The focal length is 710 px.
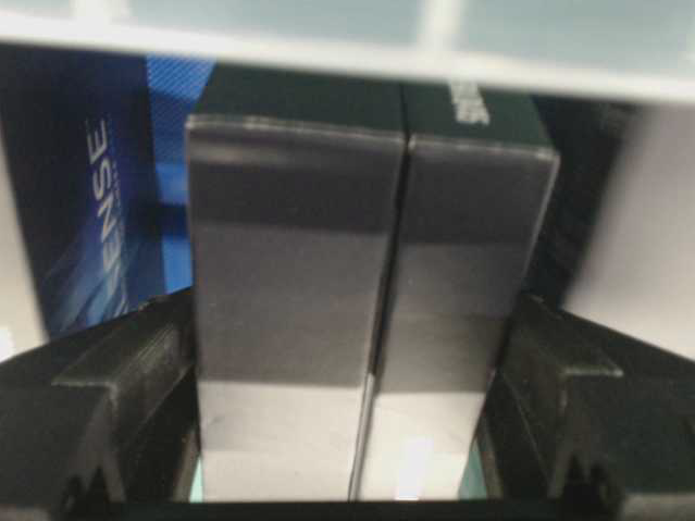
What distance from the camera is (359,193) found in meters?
0.102

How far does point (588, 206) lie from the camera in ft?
0.405

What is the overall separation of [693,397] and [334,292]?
0.052 metres

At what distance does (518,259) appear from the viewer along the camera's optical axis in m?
0.107

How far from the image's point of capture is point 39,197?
13.4 centimetres

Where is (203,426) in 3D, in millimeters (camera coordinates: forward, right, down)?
(130, -27, 31)

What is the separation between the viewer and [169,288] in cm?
24.2

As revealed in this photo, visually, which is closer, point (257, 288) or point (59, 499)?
point (59, 499)

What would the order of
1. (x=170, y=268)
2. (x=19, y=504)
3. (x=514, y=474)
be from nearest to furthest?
(x=19, y=504) < (x=514, y=474) < (x=170, y=268)

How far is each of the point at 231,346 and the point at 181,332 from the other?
11mm

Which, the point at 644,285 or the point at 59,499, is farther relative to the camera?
the point at 644,285

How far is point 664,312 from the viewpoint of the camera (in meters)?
0.133

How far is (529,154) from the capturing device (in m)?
0.099

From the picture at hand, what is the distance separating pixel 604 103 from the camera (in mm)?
120

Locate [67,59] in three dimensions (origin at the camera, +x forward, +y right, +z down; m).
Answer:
(0.143, -0.057, -0.041)

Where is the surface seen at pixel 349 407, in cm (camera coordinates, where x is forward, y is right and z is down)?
(12.5, 0.0, 2.6)

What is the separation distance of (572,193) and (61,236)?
10.2 cm

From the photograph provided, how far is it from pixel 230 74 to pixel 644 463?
79 mm

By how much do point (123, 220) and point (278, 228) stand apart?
3.80 inches

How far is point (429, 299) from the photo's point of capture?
0.368 feet

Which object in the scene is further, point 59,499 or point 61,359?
point 61,359

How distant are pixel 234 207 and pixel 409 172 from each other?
0.085 feet

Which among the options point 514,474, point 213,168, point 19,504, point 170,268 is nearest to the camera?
point 19,504
